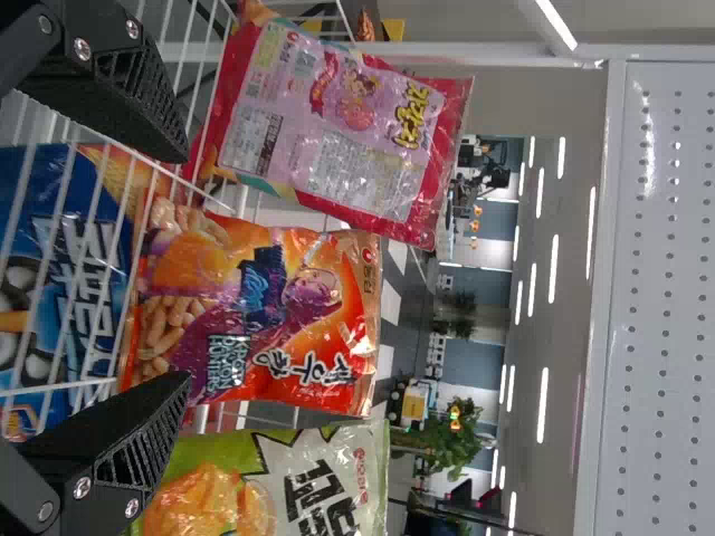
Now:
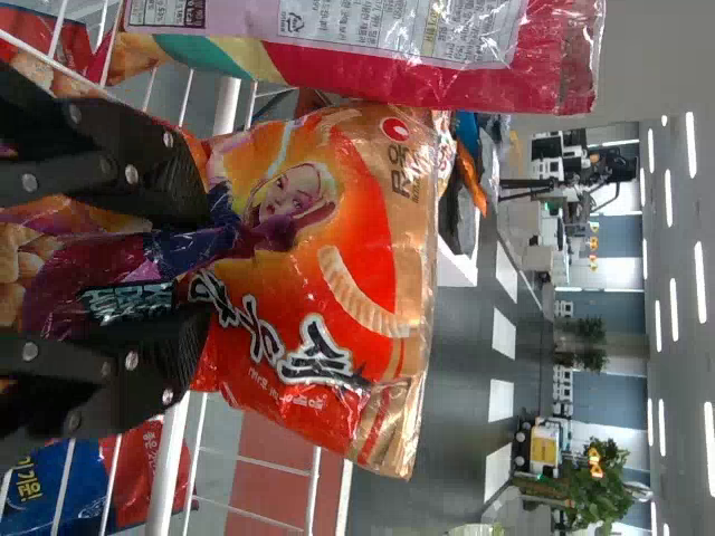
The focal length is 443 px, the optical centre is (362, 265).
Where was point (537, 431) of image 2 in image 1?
[410, 391]
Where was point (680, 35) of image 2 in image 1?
[552, 79]
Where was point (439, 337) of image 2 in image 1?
hidden
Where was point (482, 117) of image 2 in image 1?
hidden
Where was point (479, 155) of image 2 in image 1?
hidden
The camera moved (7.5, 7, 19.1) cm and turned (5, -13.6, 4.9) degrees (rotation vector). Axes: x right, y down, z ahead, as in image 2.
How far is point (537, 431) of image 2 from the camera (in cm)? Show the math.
Match in image 1: (410, 391)
Lens distortion: small
Without the rotation = (410, 391) rotated by (-5, 13.6, -4.9) degrees = (538, 433)
Parallax in y = 433 - 431 = 2 px, too small to triangulate
Estimated depth: about 600.1 cm
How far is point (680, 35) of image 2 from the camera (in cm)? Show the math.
Match in image 1: (552, 79)
Lens distortion: small
Without the rotation = (552, 79) rotated by (-5, 13.6, -4.9) degrees = (665, 79)
Parallax in y = 79 - 35 = 44 px
Pixels from centre = 79 - 265 = -186 px
Depth = (focal length * move down - pixels from centre * move ahead) / parallax = (443 * 7 - (-186) * 19.1) / 44 = (3101 - (-3552.6)) / 44 = 6653.6 / 44 = 151.2 cm
